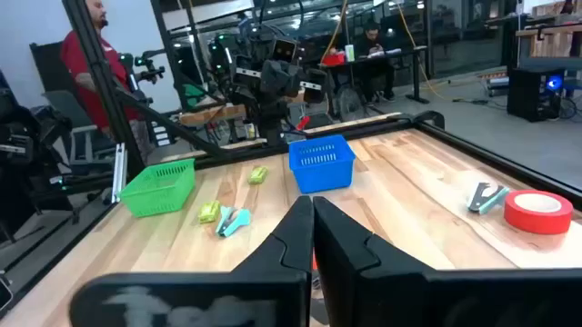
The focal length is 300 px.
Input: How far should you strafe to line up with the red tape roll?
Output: right: 283 millimeters
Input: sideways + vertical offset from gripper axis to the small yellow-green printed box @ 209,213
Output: left: 147 millimeters and down: 200 millimeters
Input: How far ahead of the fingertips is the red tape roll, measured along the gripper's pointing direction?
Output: 209 millimeters
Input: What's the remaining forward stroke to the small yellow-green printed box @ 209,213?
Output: 345 millimeters
